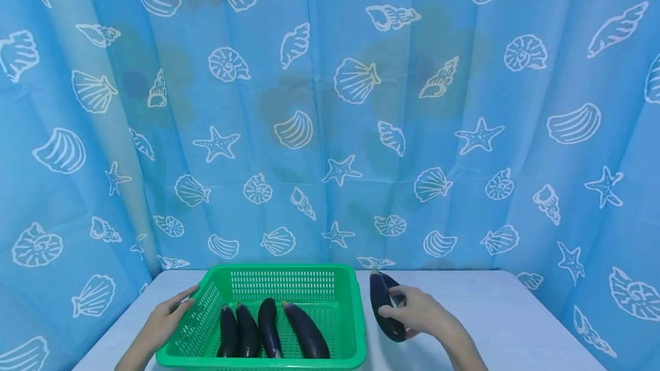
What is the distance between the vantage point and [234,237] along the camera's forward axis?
2.418 feet

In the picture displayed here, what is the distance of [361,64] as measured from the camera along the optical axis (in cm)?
57.7

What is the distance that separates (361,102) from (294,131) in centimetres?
16.2

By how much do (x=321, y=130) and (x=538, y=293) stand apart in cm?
73.2

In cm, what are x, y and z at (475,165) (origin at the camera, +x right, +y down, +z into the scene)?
(34.6, -5.2, 67.7)

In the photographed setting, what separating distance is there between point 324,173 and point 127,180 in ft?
1.668

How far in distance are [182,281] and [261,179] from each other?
0.390 m

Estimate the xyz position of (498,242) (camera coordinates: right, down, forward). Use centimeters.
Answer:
(45.8, 17.3, 76.9)

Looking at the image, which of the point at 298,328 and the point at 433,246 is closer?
the point at 298,328

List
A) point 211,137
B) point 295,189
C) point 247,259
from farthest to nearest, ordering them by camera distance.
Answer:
point 247,259
point 295,189
point 211,137

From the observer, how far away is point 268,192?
70.2 centimetres

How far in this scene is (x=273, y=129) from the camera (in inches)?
24.62

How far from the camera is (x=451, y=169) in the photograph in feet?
2.246

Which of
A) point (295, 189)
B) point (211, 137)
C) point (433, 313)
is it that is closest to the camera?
point (433, 313)

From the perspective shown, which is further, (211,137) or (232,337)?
(211,137)

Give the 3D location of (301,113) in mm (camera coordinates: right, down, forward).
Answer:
(-63, -176, 605)

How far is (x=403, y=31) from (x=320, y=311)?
0.683 metres

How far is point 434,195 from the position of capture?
705 millimetres

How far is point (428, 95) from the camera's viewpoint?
0.604 m

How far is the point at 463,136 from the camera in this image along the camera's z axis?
0.652 m

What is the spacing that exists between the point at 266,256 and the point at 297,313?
0.216 metres

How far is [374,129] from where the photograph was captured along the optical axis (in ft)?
2.081

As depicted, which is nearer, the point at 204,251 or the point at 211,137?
the point at 211,137
